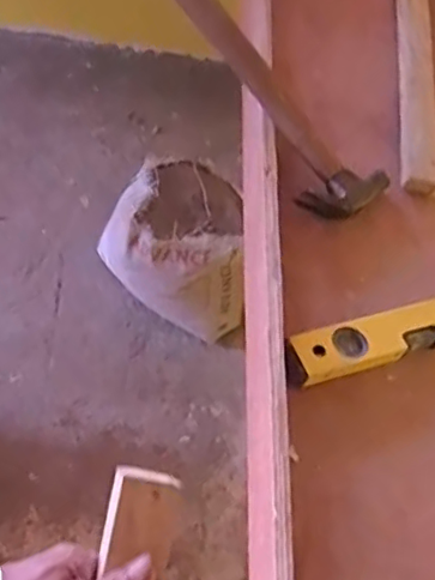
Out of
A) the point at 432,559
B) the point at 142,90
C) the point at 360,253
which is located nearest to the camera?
the point at 432,559

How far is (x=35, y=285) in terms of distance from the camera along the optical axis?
1.612m

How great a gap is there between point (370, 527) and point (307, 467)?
0.080 meters

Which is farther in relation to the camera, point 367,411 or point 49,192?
point 49,192

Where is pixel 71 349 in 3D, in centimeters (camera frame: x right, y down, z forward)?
(-31.9, 12.9, 150.3)

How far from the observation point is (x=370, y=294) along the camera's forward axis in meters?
0.802

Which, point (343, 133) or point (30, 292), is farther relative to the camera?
point (30, 292)

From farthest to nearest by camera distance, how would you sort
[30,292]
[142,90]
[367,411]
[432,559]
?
1. [142,90]
2. [30,292]
3. [367,411]
4. [432,559]

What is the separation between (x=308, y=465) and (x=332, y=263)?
0.832 ft

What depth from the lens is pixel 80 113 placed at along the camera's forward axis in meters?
1.948

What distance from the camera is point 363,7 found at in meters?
1.110

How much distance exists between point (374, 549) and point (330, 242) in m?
0.350

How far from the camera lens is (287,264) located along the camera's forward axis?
0.797 m

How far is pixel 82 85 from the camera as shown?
2006 millimetres

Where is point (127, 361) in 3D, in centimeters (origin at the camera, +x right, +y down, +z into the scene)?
(-19.7, 15.7, 152.0)

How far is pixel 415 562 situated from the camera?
642 millimetres

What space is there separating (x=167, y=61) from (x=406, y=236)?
140.8cm

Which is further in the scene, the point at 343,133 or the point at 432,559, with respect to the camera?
the point at 343,133

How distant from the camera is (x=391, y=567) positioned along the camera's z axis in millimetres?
633

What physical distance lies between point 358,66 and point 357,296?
394mm

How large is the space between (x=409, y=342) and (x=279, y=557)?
0.290 metres

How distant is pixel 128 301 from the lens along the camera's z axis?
1609 mm

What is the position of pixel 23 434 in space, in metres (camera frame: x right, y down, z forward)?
(-0.399, 0.296, 1.391)
